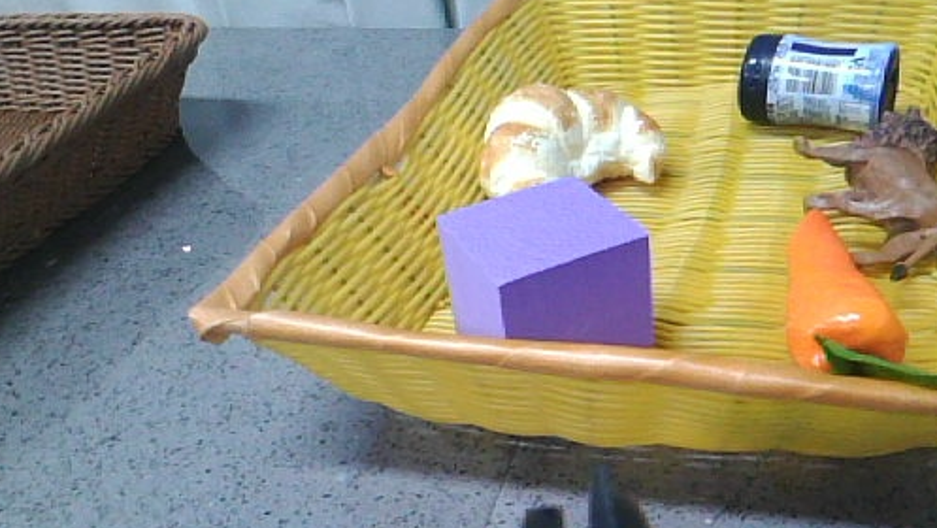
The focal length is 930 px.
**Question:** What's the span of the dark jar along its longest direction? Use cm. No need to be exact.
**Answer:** 8

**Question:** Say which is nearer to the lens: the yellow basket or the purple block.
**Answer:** yellow basket

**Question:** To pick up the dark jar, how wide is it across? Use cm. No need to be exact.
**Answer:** 5

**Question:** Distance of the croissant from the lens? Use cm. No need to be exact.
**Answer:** 46

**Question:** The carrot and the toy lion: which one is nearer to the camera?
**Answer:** carrot

